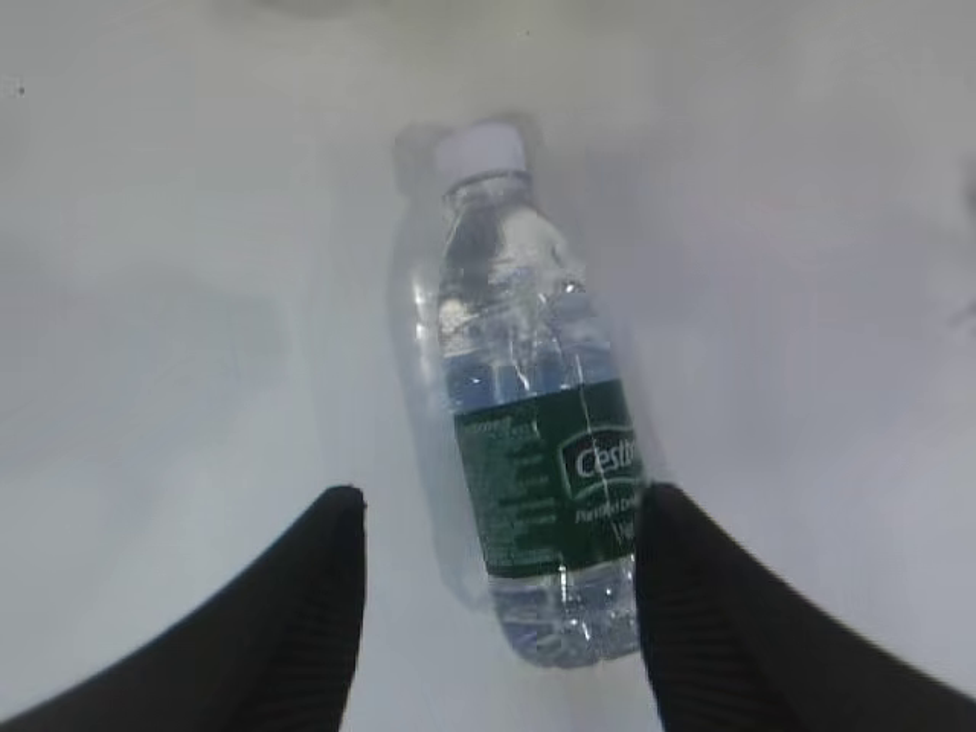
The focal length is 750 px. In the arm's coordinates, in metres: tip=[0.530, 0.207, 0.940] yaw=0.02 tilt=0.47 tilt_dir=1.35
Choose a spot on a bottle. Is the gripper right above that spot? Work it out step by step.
Bottle: pixel (536, 456)
Spot straight below the gripper: (442, 464)
Gap right in the picture ≈ 0.025 m
Gap up in the picture ≈ 0.006 m
Picture right, in the arm's axes = (cos(yaw), sin(yaw)) = (cos(0.02), sin(0.02)) = (1.000, 0.020)
Picture up, in the arm's axes = (-sin(yaw), cos(yaw)) = (-0.020, 1.000)
Move = gap right · picture right + gap up · picture up = 0.025 · (1.000, 0.020) + 0.006 · (-0.020, 1.000) = (0.025, 0.007) m
Target = tip + move = (0.530, 0.207) + (0.025, 0.007) = (0.555, 0.214) m
Length of the move = √(0.025² + 0.007²) = 0.026 m
Lined up (within 0.02 m)? 0.026 ≥ 0.02, so no
